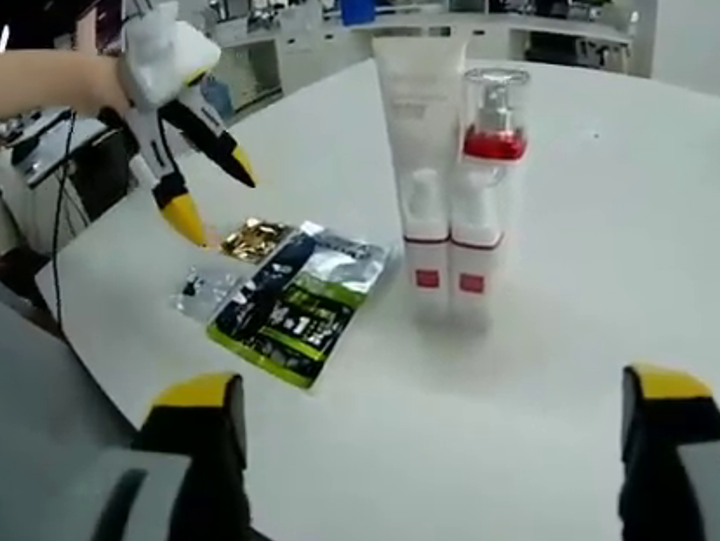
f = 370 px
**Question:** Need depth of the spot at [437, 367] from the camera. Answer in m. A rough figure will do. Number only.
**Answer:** 0.23

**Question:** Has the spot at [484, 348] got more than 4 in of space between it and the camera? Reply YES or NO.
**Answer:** YES

